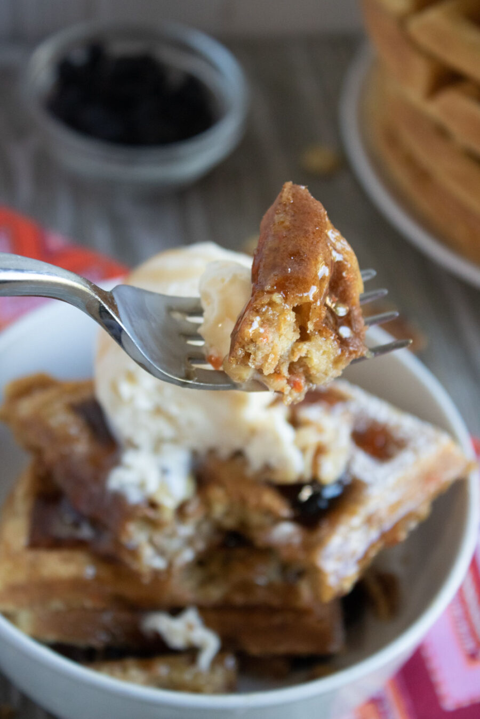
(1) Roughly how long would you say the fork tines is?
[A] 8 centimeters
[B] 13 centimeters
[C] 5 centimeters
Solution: [C] 5 centimeters
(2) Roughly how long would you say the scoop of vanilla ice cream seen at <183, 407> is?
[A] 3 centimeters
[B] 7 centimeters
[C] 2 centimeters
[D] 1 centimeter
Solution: [B] 7 centimeters
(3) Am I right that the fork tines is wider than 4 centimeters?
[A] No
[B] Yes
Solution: [A] No
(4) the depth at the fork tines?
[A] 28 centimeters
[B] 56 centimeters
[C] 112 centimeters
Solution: [A] 28 centimeters
